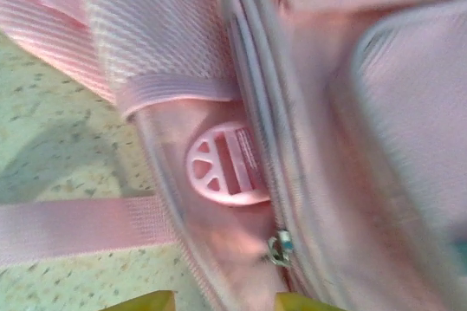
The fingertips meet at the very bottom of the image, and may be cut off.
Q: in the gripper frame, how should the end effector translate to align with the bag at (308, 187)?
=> right: 3.1 cm, up: 1.7 cm
